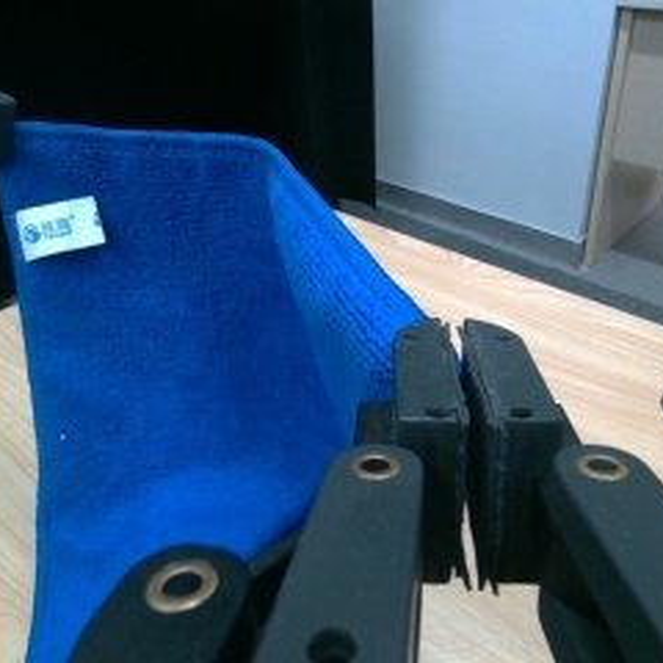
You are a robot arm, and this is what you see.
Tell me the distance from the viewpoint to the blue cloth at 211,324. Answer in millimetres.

About 269 mm.

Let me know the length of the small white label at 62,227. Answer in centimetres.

About 3.3 cm.

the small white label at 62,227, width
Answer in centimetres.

About 1.9 cm.

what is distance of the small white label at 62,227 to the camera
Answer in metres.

About 0.251 m.

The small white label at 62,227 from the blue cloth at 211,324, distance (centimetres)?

About 7.2 cm.

